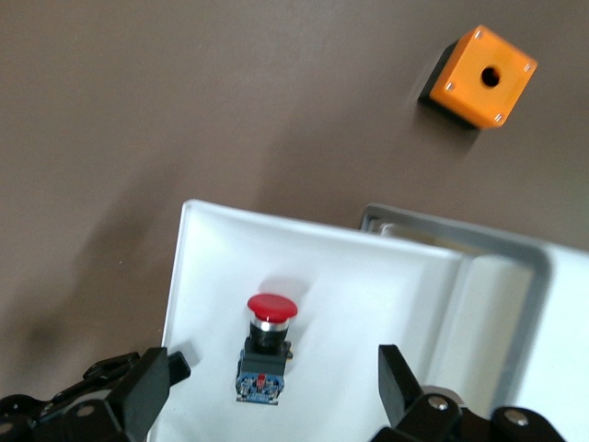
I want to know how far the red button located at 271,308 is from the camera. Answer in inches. Its depth is about 9.7 in.
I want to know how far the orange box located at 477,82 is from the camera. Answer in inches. Its depth is about 14.4 in.
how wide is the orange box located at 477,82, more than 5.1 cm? yes
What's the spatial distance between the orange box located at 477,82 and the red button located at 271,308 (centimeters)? Looks like 31.2 cm.
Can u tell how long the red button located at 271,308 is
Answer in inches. It measures roughly 1.4 in.
